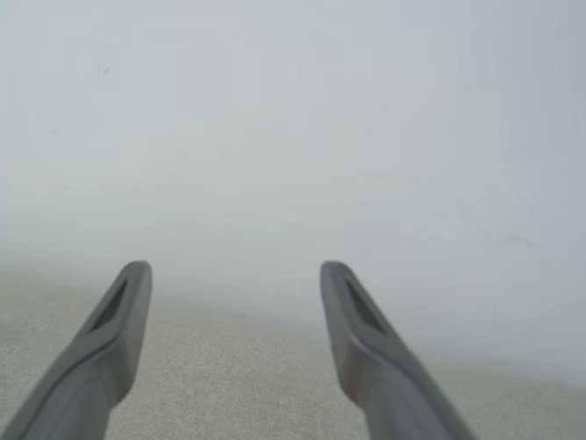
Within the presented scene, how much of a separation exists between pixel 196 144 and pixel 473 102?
1.123 feet

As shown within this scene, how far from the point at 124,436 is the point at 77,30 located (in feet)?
1.762

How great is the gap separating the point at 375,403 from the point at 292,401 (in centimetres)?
30.6

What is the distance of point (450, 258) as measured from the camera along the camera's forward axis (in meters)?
0.576

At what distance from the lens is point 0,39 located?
607 millimetres

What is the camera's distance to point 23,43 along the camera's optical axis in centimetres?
60.0

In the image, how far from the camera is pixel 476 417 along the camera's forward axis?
0.369 metres

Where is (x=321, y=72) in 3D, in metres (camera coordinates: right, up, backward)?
(0.031, 0.174, -0.530)

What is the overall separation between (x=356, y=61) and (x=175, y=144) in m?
0.262

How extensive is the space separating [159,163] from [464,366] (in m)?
0.467

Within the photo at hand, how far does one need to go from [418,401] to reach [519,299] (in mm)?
572

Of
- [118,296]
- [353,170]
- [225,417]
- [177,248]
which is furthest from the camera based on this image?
[177,248]

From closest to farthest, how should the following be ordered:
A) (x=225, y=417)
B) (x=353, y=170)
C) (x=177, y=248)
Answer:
(x=225, y=417) < (x=353, y=170) < (x=177, y=248)

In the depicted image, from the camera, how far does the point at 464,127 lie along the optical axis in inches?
20.44

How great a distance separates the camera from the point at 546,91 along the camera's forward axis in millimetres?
491

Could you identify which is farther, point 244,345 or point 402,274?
point 402,274

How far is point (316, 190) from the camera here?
58.3 centimetres

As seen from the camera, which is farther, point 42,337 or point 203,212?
point 203,212

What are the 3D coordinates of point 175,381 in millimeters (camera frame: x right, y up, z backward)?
(-104, -144, -367)

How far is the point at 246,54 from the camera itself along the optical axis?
54.0 cm

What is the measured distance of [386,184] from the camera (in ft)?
1.841

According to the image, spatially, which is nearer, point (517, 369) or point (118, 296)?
point (118, 296)

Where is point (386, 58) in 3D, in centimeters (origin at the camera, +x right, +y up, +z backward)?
(10.1, 18.0, -51.1)
